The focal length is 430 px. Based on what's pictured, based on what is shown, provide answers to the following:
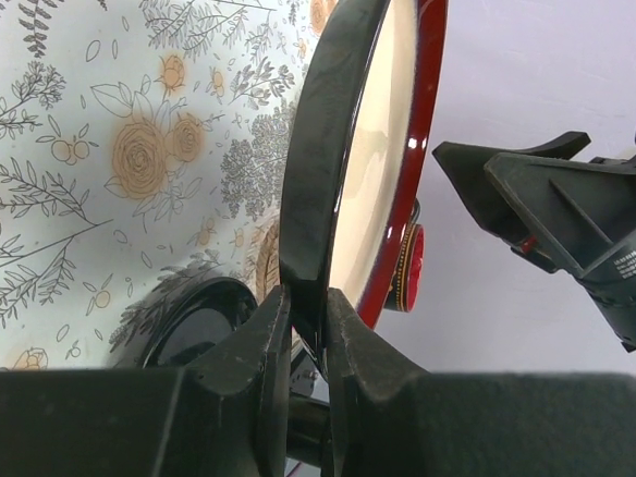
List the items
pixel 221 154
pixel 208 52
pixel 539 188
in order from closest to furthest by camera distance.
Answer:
pixel 539 188 < pixel 208 52 < pixel 221 154

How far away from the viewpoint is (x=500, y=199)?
31.9 cm

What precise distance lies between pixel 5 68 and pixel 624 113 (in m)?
0.578

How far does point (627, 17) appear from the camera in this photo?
1.525 ft

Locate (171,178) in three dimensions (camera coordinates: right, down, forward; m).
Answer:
(-0.088, -0.036, 0.256)

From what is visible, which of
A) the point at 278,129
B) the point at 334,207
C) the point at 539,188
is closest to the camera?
the point at 334,207

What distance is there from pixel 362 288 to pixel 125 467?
0.720 ft

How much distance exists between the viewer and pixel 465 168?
31.0 centimetres

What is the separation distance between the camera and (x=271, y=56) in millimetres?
350

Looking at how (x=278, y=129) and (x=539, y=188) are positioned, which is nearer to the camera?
(x=539, y=188)

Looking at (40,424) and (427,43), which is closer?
(40,424)

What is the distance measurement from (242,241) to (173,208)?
88 millimetres

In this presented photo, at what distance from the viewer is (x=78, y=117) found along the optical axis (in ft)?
0.632

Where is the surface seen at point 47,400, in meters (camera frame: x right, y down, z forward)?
(-0.021, 0.012, 0.032)

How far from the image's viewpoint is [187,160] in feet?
0.879

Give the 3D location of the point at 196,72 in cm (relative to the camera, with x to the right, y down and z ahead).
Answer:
(-7.5, -10.3, 26.5)

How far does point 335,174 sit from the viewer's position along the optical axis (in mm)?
110

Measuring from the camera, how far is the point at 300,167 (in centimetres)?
11.2

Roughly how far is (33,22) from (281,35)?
0.224 metres

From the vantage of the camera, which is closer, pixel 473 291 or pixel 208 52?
pixel 208 52

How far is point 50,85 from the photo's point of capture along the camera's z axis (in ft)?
0.585

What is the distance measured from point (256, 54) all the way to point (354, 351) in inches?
11.62

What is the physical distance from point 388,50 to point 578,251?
0.149 metres
